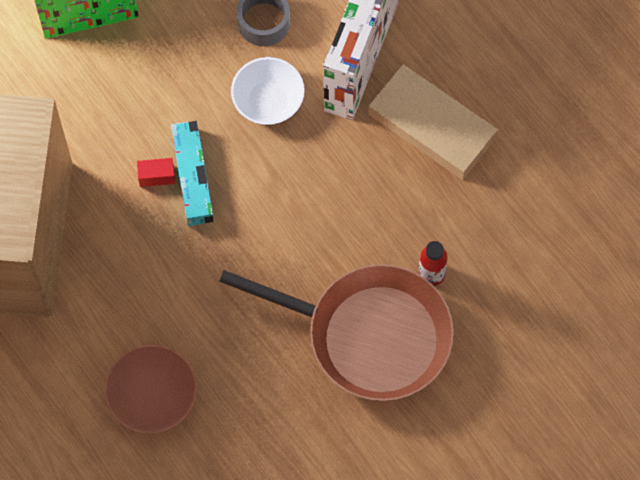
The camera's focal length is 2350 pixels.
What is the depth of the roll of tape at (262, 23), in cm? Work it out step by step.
Physical size: about 9.0 cm
Opposite edges: (238, 23), (289, 23)
Size in the image = 289 - 238 = 51 px
Depth = focal length * physical size / size in the image = 2350 * 9.0 / 51 = 414.7 cm
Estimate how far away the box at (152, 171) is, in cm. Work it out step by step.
Physical size: about 6.0 cm
Opposite edges: (138, 173), (173, 170)
Size in the image = sqrt((173 - 138)^2 + (173 - 170)^2) = 35 px
Depth = focal length * physical size / size in the image = 2350 * 6.0 / 35 = 402.9 cm
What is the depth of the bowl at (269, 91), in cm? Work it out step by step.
Physical size: about 12.6 cm
Opposite edges: (231, 91), (303, 91)
Size in the image = 303 - 231 = 72 px
Depth = focal length * physical size / size in the image = 2350 * 12.6 / 72 = 411.2 cm
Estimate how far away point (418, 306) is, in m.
3.990
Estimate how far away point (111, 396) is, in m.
3.911
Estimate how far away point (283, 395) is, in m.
3.942
